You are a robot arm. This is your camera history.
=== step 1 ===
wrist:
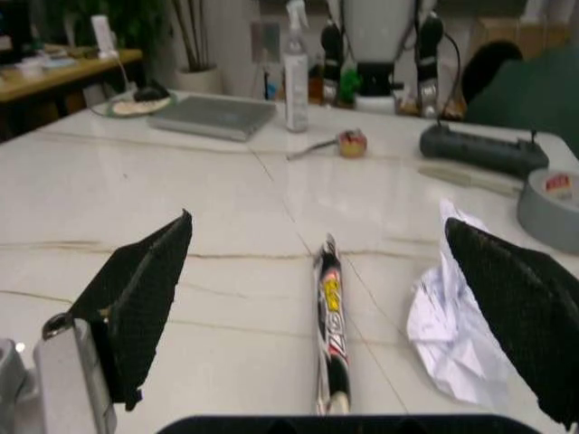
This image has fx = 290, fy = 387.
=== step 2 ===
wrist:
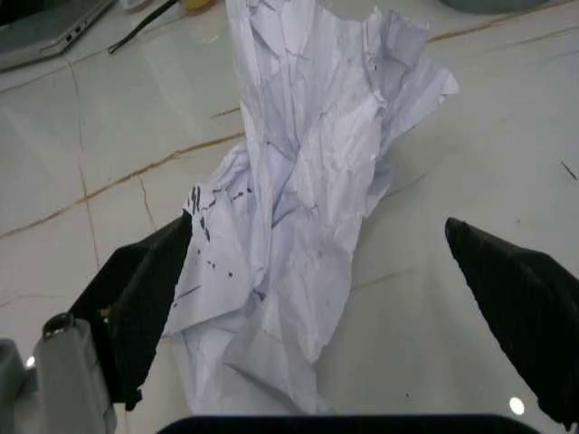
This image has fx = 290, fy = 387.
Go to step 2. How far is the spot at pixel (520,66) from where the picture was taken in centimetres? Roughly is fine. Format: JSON {"answer_cm": 19}
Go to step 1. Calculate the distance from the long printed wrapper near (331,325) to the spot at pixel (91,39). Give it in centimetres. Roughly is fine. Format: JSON {"answer_cm": 296}
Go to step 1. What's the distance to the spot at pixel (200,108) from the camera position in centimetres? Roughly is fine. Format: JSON {"answer_cm": 84}
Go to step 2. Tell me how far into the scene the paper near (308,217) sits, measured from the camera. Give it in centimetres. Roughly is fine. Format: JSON {"answer_cm": 13}
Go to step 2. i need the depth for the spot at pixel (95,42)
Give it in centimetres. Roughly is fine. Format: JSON {"answer_cm": 46}
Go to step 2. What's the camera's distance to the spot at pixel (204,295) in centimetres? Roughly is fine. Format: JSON {"answer_cm": 13}
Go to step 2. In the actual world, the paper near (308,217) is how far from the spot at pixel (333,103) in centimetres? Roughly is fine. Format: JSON {"answer_cm": 4}
